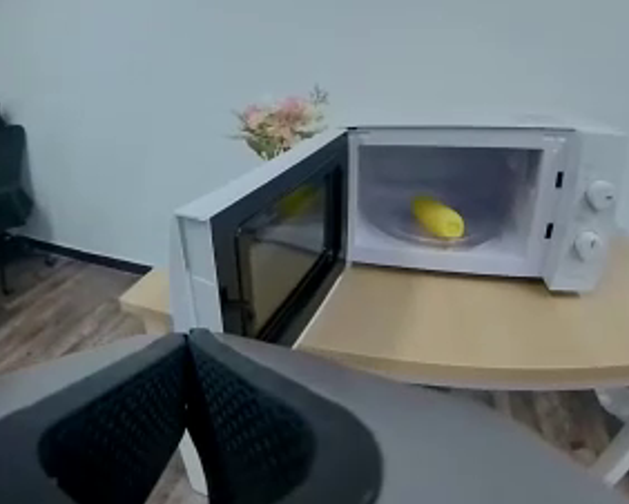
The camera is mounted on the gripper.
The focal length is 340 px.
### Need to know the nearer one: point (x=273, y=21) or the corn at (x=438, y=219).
The corn at (x=438, y=219).

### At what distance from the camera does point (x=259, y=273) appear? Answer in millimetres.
330 millimetres.

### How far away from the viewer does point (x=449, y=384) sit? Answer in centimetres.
46.0 centimetres.

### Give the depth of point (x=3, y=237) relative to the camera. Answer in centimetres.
178.2 centimetres.

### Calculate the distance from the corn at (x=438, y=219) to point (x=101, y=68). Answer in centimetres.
159.9 centimetres.

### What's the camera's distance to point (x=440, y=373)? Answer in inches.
17.9 inches.

